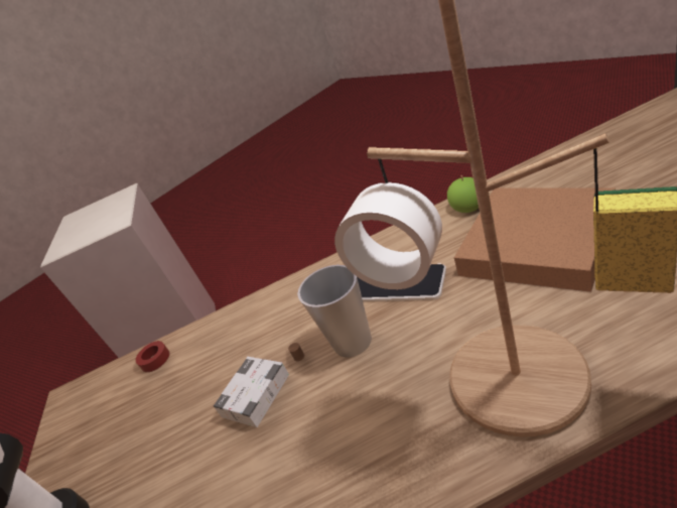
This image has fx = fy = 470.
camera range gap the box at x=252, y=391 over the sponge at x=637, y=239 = 25.0cm
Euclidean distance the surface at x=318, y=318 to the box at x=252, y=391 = 13.9cm
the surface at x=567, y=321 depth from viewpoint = 59.9cm
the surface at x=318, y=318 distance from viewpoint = 61.9cm
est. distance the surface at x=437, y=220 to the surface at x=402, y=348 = 26.3cm
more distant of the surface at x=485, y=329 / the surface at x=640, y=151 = the surface at x=640, y=151
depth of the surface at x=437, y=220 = 44.3cm
